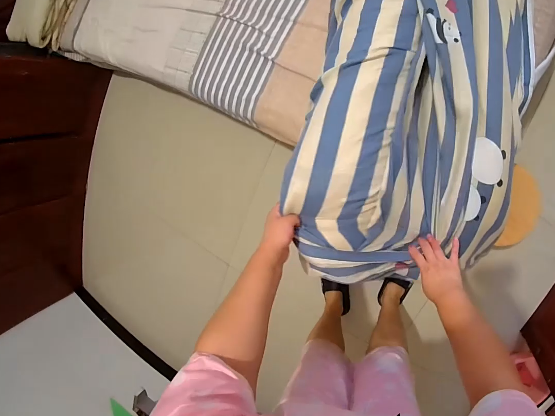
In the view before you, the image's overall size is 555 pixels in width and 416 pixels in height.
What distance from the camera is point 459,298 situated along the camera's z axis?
1.491ft

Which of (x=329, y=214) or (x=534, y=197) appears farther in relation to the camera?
(x=534, y=197)

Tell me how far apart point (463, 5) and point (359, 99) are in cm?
29.4

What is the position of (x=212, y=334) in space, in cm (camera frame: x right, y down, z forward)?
(-9.7, 17.2, 41.0)

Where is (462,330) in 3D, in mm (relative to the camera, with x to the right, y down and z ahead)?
(276, 190, 395)

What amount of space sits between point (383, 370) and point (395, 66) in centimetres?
67.1

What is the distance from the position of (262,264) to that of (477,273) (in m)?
0.91

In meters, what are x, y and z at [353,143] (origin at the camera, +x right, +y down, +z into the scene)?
(0.122, -0.107, 0.503)

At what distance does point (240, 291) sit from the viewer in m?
0.47

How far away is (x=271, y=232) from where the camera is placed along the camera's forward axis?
1.853ft

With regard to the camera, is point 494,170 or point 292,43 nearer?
point 494,170

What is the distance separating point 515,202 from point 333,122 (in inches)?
23.95

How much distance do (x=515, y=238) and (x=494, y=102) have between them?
494 millimetres

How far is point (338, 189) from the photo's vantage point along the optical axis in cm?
52.2

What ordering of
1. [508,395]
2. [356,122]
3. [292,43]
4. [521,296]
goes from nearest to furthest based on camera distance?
[508,395]
[356,122]
[292,43]
[521,296]

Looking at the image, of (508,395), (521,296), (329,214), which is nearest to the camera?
(508,395)

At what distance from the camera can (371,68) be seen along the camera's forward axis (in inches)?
18.68

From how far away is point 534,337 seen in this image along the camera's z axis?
2.658ft

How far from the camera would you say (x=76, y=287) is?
195.1 centimetres

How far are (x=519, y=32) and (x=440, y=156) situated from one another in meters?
0.34

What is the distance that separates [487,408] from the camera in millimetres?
257

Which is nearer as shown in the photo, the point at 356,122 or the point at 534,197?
the point at 356,122

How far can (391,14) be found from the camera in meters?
0.46
